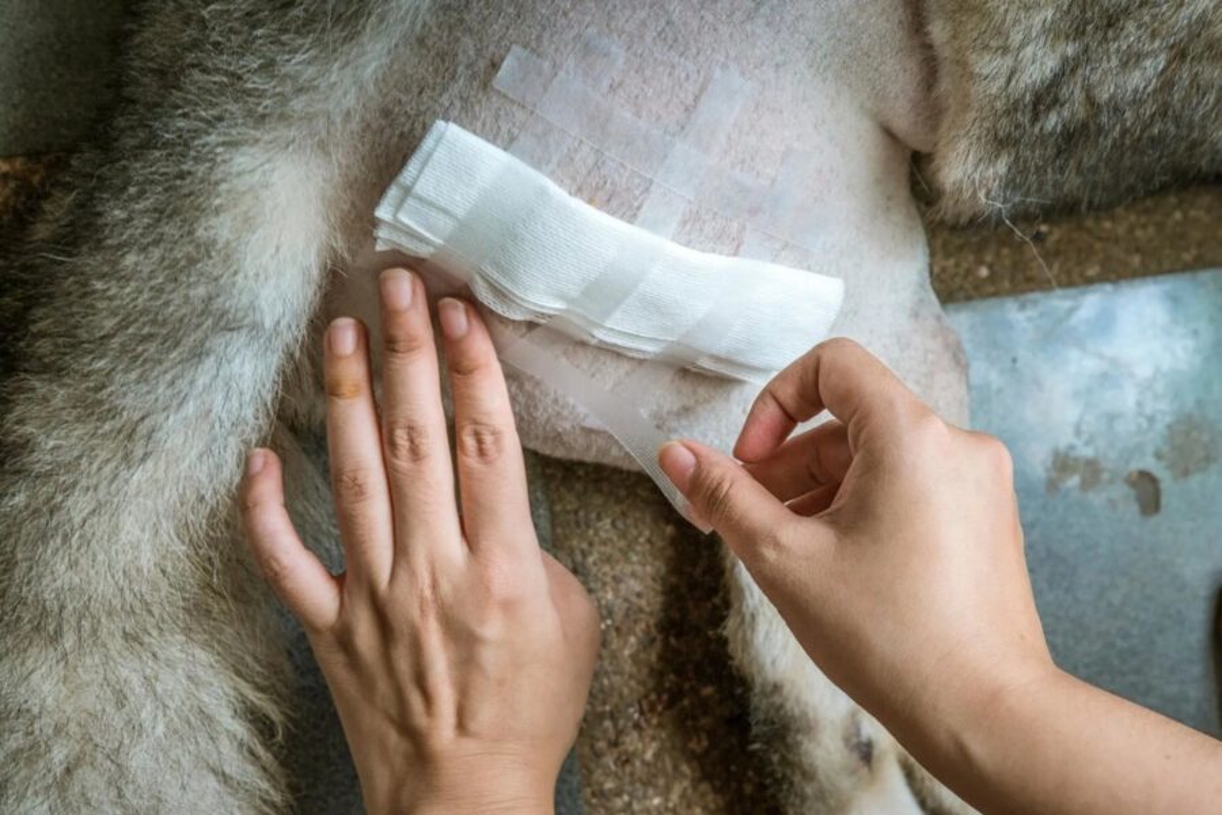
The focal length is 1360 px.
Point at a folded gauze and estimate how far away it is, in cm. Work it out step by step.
Location: (596, 265)
Opposite edges: (389, 192), (812, 342)
Size in pixels = sqrt((812 - 389)^2 + (342 - 192)^2) = 449 px
True size ≈ 12.5 cm
Depth = focal length * true size / size in pixels = 1360 * 12.5 / 449 = 37.9 cm
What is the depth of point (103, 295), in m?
0.381
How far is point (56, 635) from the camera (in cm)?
39.3
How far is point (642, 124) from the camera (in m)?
0.378
